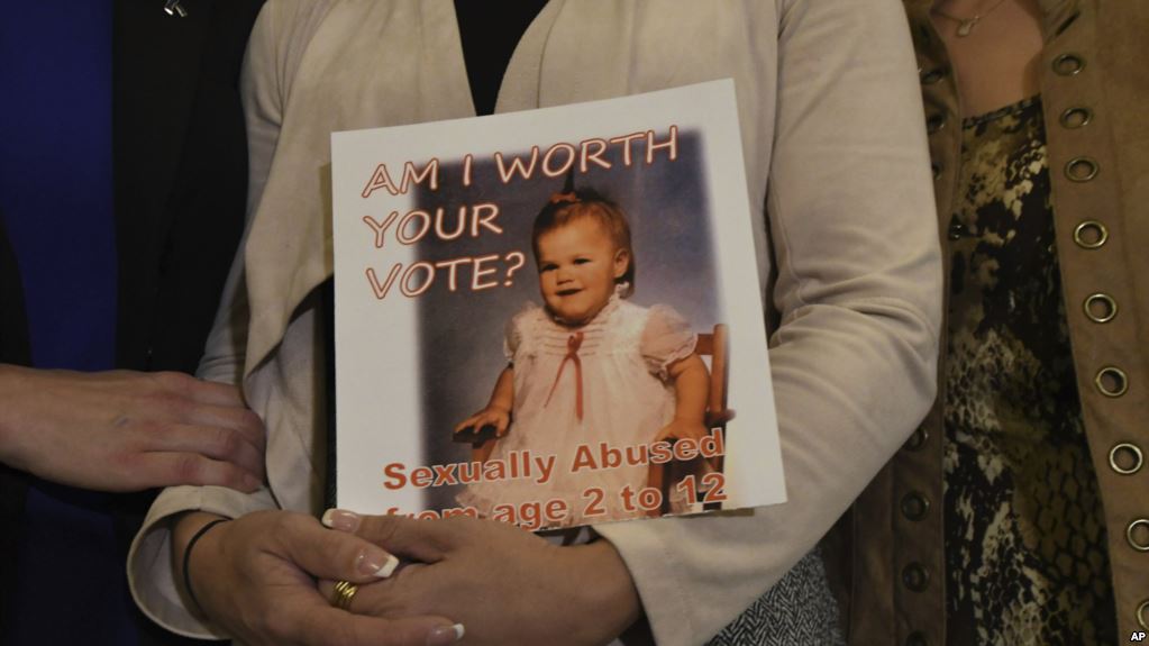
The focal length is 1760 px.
Give me the depth of the black bracelet at (x=190, y=558).
Answer:
105.9 centimetres
